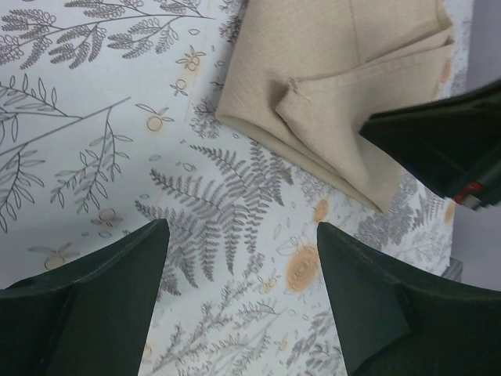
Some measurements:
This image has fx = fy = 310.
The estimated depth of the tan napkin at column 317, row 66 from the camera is 0.233m.
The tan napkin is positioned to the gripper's right.
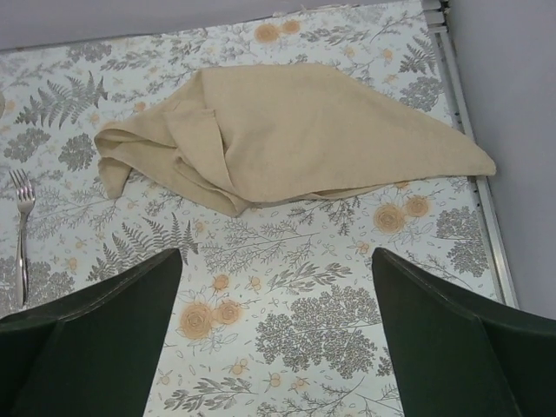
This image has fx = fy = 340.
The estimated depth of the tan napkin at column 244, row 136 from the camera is 0.467m.
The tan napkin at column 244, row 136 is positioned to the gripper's left.
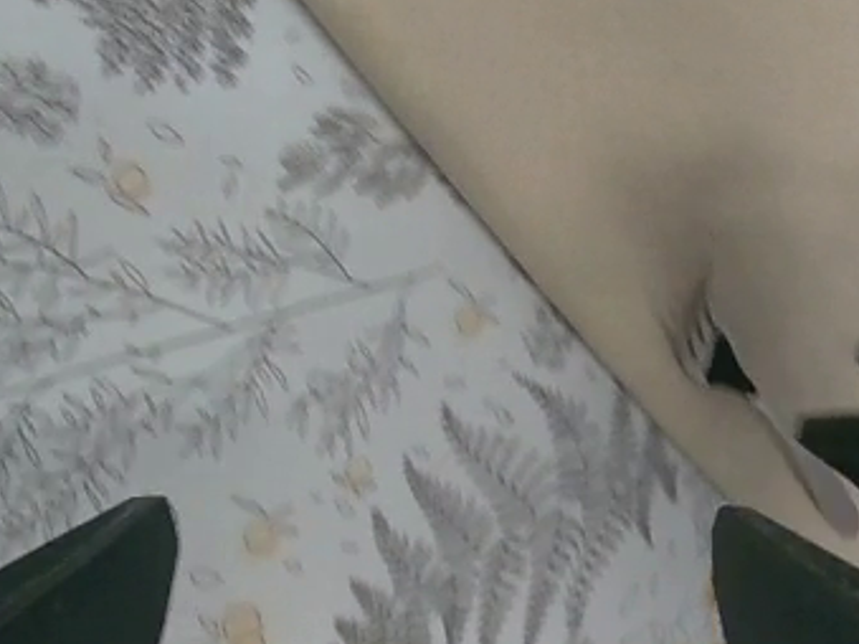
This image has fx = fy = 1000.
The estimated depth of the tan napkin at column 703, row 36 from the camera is 0.337m.
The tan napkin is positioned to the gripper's right.
